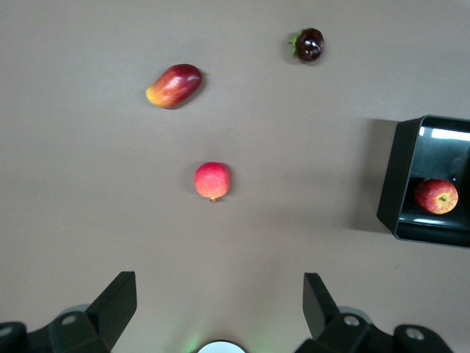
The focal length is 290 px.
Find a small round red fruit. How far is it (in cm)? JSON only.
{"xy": [213, 174], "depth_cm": 58.7}
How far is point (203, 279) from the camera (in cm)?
70.0
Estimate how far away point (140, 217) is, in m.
0.678
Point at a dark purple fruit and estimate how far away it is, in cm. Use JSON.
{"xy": [309, 43], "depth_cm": 54.4}
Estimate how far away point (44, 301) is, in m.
0.732
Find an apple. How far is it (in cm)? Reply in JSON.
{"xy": [436, 195], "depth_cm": 57.1}
